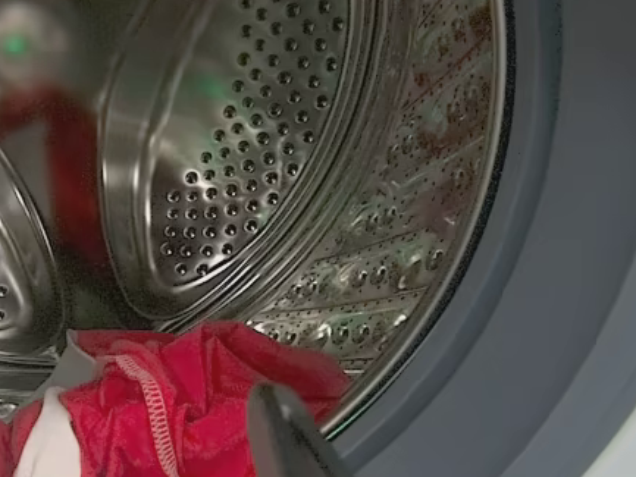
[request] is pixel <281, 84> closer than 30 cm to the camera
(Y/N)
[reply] N
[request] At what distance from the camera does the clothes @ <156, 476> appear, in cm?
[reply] I'd estimate 25.7 cm.
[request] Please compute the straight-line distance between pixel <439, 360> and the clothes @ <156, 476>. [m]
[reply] 0.107 m or so.
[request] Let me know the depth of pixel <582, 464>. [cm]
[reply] Maybe 22.7 cm.
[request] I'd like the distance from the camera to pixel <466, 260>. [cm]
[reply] Approximately 26.3 cm.
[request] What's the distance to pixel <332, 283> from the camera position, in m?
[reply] Its depth is about 0.484 m.
